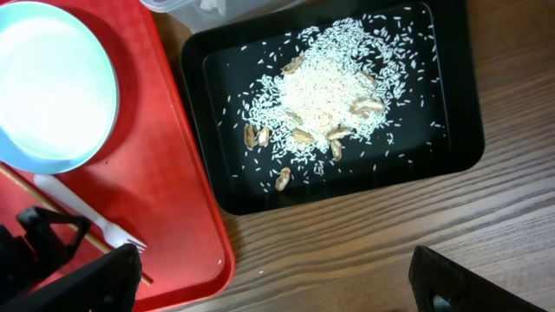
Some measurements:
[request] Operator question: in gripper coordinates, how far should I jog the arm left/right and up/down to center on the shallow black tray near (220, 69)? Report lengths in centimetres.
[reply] 6.1 to the left, 2.9 up
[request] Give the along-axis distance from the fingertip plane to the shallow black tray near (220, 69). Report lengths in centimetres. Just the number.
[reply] 24.8
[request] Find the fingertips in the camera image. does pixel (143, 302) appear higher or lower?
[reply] lower
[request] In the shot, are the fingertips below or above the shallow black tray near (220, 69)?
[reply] below
